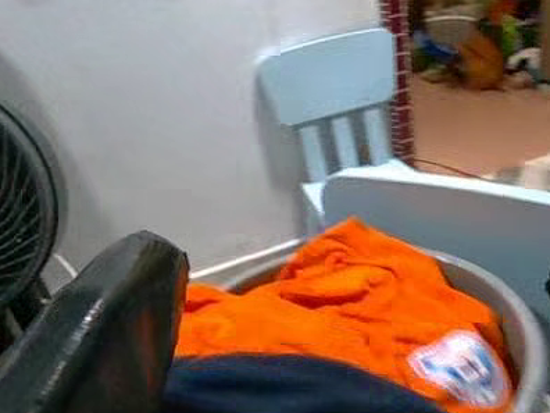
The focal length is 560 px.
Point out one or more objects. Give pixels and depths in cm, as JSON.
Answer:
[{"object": "round grey basin", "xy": [511, 366], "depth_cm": 40.5}]

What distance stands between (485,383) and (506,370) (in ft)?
0.125

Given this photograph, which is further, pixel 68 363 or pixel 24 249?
pixel 24 249

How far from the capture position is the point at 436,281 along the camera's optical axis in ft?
1.613

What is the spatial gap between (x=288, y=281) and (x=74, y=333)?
0.461 meters

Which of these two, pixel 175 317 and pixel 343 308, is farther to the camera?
pixel 343 308

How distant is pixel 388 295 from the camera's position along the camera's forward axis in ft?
1.572

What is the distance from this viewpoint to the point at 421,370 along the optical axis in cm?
37.2

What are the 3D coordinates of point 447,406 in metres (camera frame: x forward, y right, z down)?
(0.339, 0.109, 0.126)

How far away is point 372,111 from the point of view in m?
1.378

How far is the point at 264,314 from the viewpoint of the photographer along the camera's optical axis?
448 mm

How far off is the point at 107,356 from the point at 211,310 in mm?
424

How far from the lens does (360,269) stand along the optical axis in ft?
1.692

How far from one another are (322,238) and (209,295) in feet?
0.422

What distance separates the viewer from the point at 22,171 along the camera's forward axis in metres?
0.579

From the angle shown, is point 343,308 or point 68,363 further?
point 343,308

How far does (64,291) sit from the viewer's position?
8.0cm

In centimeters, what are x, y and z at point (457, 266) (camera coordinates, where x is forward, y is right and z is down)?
(49.5, 16.5, 5.4)
